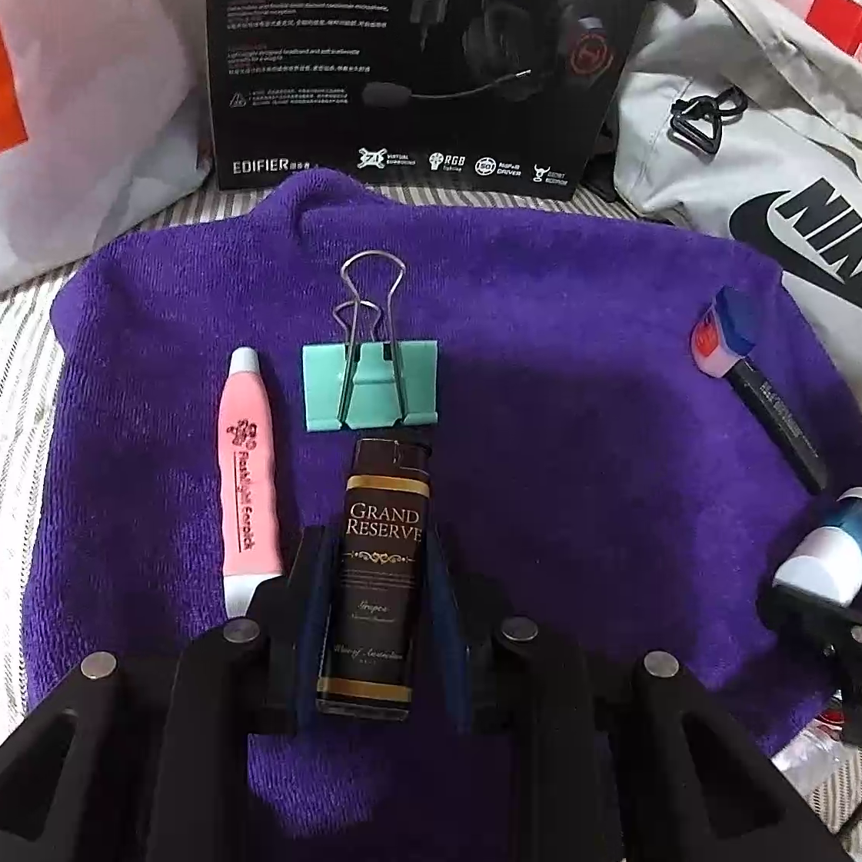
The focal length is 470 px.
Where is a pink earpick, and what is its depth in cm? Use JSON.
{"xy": [251, 479], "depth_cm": 12.5}
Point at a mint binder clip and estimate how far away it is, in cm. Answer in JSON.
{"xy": [371, 384], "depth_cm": 14.3}
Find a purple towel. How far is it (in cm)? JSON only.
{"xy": [577, 364], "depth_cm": 17.4}
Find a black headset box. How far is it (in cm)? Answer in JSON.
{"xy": [431, 33], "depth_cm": 15.9}
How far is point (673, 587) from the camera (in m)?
0.130
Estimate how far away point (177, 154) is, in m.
0.189
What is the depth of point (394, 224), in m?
0.162
